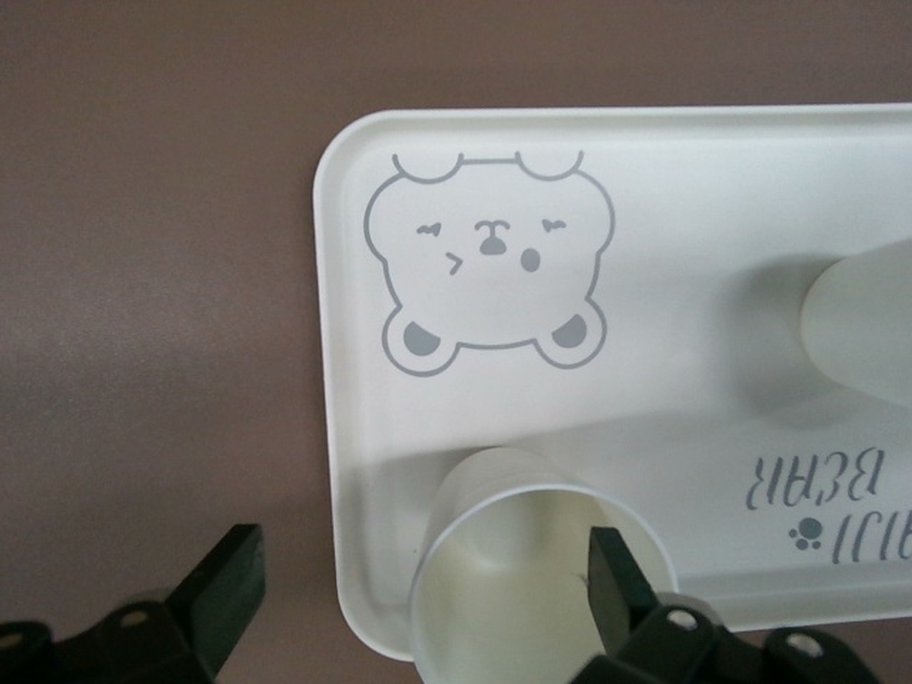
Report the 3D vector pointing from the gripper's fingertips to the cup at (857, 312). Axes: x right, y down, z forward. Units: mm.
[160, -76, 42]

